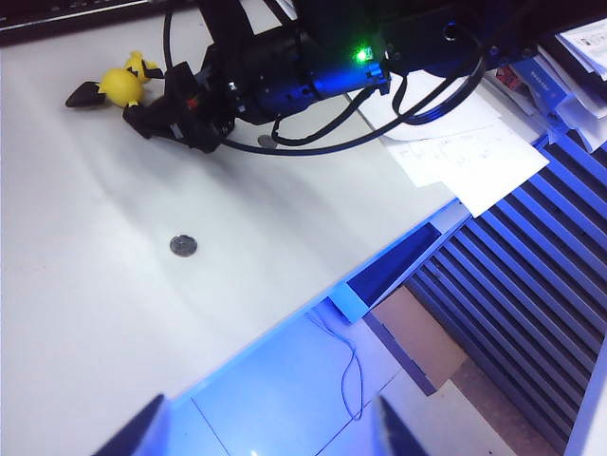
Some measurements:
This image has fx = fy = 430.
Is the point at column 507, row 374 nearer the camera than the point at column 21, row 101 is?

no

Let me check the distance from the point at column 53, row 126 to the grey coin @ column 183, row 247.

Around 14.2 cm, point to point.

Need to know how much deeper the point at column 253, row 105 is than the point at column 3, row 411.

I'd say 9.1 cm.

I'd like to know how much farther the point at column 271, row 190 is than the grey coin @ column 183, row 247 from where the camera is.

6.3 cm more distance.

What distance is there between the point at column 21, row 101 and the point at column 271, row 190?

About 20.5 cm apart.

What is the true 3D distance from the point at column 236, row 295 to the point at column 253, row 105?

Around 13.5 cm, point to point.

